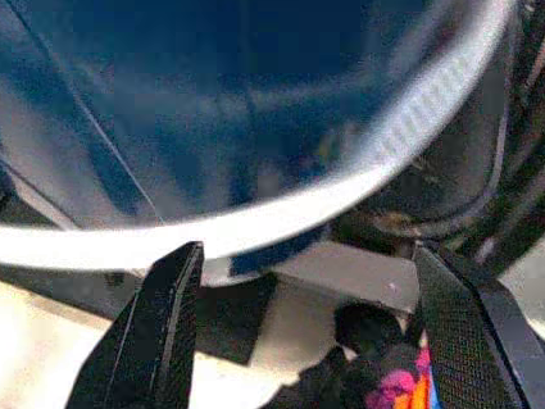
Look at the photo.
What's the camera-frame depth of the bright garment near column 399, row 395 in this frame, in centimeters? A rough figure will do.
61 cm
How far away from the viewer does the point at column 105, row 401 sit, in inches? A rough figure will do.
3 in
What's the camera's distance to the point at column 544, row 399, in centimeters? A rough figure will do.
7 cm
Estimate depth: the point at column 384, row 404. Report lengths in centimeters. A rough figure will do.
61 cm
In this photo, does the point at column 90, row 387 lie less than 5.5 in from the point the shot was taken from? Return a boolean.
true
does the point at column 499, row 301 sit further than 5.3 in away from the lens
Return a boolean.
false
